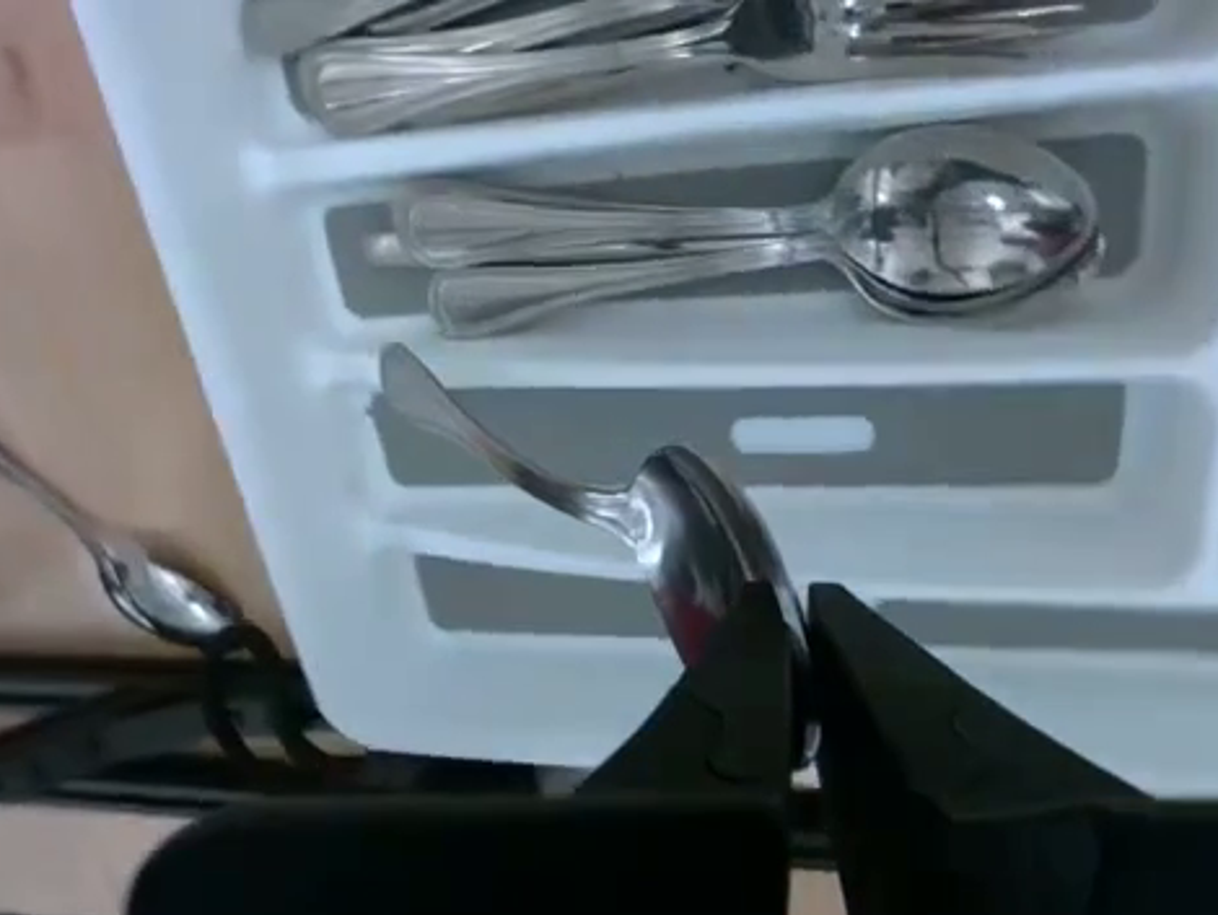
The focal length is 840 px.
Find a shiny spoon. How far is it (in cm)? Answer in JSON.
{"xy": [954, 231], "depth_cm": 19.1}
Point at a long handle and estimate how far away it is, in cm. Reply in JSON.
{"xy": [488, 301], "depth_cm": 24.4}
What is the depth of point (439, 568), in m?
0.302
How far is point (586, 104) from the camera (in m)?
0.206
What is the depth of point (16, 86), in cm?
26.2
